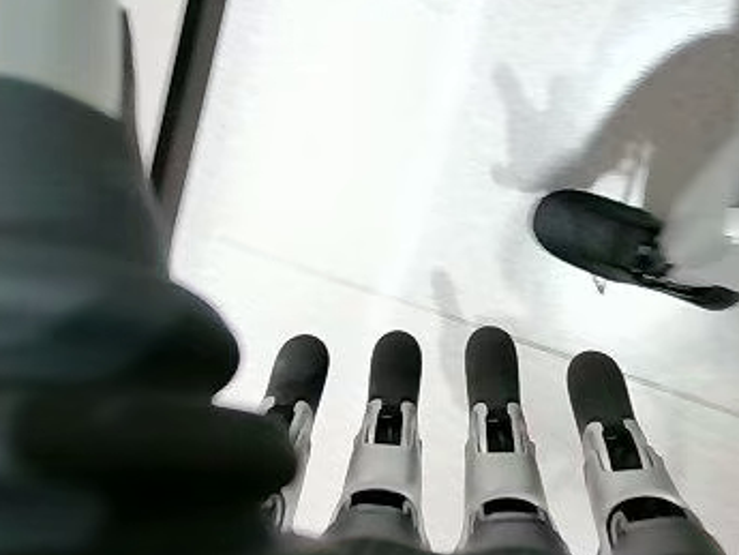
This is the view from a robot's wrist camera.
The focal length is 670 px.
viewer distance to the surface at (547,18): 60.8 cm
the surface at (405,31) depth (from camera): 64.4 cm
measured depth of the surface at (658,264): 55.6 cm
the surface at (405,144) z distance from camera: 66.2 cm
